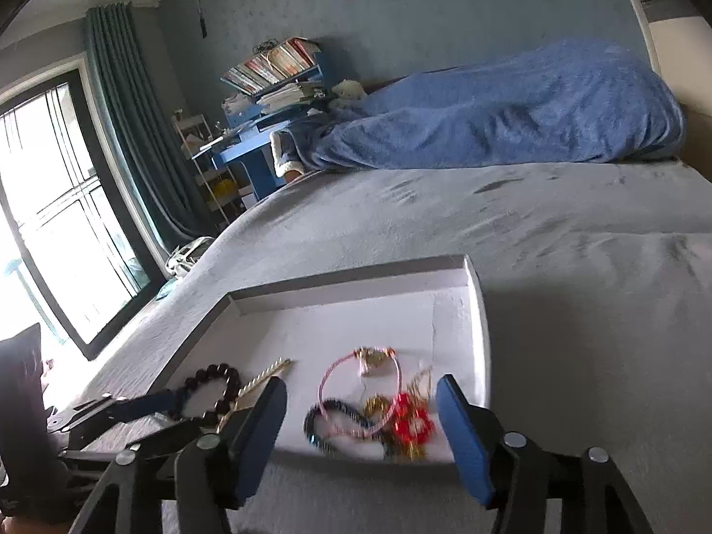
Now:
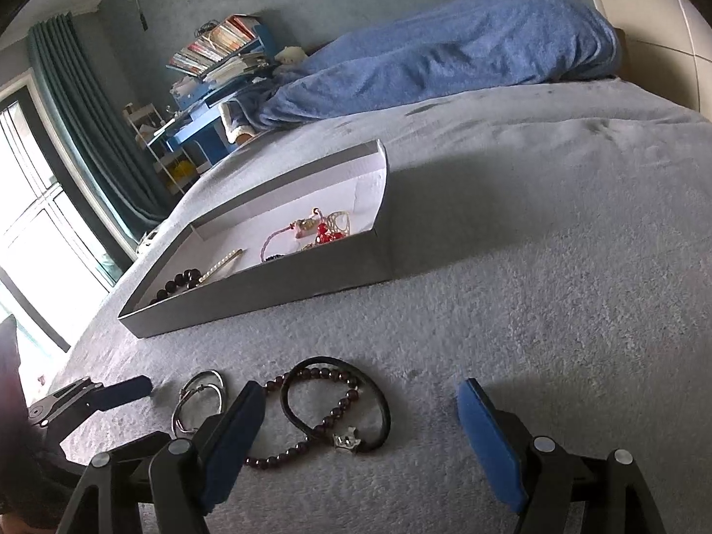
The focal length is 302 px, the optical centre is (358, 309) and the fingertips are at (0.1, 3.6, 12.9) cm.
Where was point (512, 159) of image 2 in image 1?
[606, 301]
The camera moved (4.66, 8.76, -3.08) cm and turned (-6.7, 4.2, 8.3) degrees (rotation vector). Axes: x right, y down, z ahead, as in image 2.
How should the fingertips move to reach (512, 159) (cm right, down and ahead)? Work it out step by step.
In image 1: (606, 301)
Lens distortion: too large to triangulate
Depth by eye ≈ 24.0 cm
Right of the camera ≈ 15.0 cm
Down from the camera ≈ -14.6 cm
Offset = (right, down, depth) - fingertips = (15.0, -14.6, 24.0) - (0.1, 3.6, 12.9) = (14.9, -18.2, 11.1) cm
Between the fingers? no
